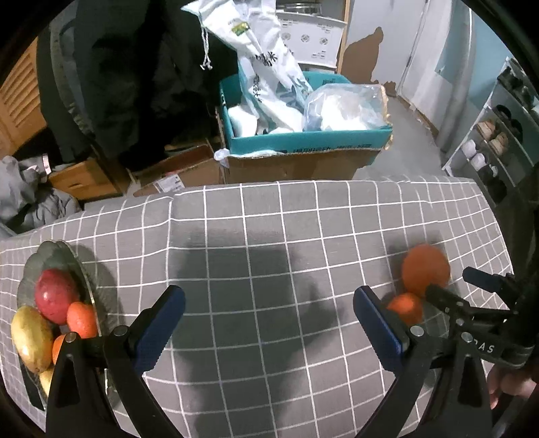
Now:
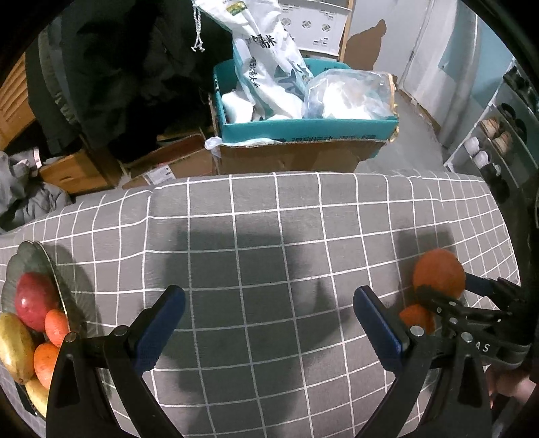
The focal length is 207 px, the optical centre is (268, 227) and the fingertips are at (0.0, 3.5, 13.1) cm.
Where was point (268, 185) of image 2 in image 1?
[273, 192]
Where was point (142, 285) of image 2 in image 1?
[165, 276]
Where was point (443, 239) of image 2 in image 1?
[433, 238]
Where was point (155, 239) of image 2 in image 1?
[176, 238]
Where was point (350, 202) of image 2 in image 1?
[344, 205]
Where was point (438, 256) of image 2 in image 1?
[424, 251]
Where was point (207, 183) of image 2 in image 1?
[221, 191]
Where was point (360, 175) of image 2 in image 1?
[352, 182]
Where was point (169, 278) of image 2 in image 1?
[189, 271]
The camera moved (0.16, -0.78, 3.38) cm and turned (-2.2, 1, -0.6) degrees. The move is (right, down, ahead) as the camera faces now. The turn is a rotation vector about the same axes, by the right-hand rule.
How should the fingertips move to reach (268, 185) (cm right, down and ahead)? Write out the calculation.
Match in image 1: (273, 192)
Lens distortion: small
Without the rotation = (273, 192) rotated by (2.2, -1, 0.6) degrees = (270, 184)
Parallax in x = 270 - 268 = 2 px, too small to triangulate
Estimated depth: about 18.6 cm
Right of the camera = (x - centre x) * depth / focal length = (268 - 268) * 18.6 / 207 = 0.0 cm
Down from the camera = (y - centre y) * depth / focal length = (185 - 227) * 18.6 / 207 = -3.8 cm
Offset = (right, down, depth) - fingertips = (0.0, -3.8, 18.6) - (0.0, 3.5, 13.1) = (0.0, -7.3, 5.5) cm
Between the fingers? no
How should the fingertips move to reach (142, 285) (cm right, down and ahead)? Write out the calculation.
Match in image 1: (165, 276)
Lens distortion: too large to triangulate
Estimated depth: about 14.0 cm
Right of the camera: about -10.1 cm
Down from the camera: about 4.7 cm
Offset = (right, down, depth) - fingertips = (-10.1, 4.7, 14.0) - (0.0, 3.5, 13.1) = (-10.1, 1.2, 0.9) cm
Between the fingers? no
